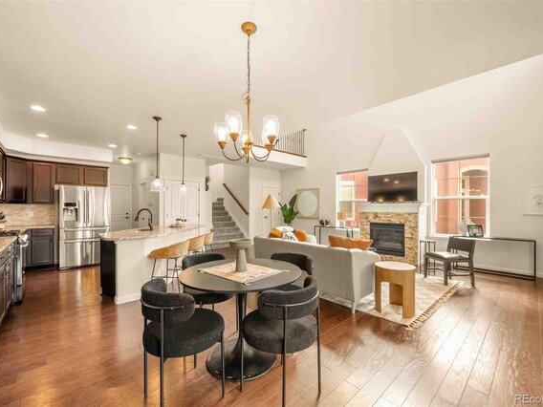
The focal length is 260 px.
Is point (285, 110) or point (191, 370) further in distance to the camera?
point (285, 110)

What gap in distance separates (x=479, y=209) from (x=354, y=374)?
5272 millimetres

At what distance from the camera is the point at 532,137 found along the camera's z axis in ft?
15.9

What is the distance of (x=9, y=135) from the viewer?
189 inches

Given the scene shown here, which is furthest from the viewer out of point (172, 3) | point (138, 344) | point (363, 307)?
point (363, 307)

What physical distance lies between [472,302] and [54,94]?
6.10 meters

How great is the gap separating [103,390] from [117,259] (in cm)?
202

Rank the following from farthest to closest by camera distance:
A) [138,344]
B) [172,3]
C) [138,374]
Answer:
[138,344]
[138,374]
[172,3]

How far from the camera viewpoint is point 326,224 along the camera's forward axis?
314 inches

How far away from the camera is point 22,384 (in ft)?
6.61

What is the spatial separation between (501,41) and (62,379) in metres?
4.55

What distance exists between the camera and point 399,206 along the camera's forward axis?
6221 mm

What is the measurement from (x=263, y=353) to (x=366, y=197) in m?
5.90

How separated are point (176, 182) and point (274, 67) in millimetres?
4978

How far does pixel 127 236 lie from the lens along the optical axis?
3.75 m

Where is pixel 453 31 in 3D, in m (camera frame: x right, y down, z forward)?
(1.46, -1.39, 2.10)

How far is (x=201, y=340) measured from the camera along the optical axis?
5.71 feet

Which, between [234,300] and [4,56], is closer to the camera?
[4,56]

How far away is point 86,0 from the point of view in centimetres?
176

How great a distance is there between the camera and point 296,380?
2.05 m

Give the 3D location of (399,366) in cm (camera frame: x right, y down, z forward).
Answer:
(109, 139, 223)

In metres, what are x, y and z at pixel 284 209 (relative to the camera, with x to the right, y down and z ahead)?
(0.42, 0.20, 8.51)

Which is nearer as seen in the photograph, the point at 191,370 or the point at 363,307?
the point at 191,370
